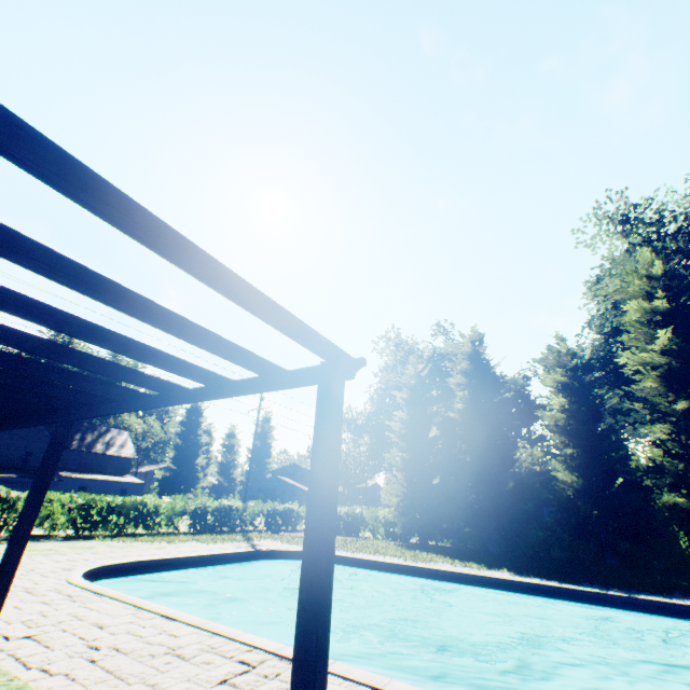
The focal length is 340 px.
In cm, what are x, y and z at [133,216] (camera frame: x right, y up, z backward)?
(-99, 60, -161)

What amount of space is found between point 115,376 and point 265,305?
7.93 feet

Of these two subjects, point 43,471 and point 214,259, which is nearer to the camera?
point 214,259

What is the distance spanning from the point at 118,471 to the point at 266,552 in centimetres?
4692

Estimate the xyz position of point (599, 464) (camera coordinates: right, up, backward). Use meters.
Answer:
(12.76, -5.96, -17.27)

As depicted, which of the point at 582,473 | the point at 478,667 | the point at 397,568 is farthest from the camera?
the point at 582,473

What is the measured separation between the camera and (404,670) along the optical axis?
1098 centimetres

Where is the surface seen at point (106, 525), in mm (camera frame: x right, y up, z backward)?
(-11627, -8792, -16797)

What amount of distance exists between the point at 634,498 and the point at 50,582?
21.9 meters

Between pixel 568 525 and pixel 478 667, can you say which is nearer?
pixel 478 667

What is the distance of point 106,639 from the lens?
197 inches

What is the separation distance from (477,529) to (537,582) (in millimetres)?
11515

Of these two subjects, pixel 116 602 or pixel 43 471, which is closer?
pixel 43 471

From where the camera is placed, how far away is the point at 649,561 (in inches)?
686

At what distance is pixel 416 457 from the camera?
2342 cm

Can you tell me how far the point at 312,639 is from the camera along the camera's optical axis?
6.82 feet

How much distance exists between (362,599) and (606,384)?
27.2m

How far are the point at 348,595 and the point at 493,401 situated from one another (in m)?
13.5

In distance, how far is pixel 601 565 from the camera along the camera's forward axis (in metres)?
16.4

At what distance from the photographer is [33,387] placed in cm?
431

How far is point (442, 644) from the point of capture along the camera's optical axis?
12.0 m

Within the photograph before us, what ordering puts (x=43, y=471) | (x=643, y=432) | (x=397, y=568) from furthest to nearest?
(x=643, y=432), (x=397, y=568), (x=43, y=471)

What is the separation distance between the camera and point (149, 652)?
184 inches
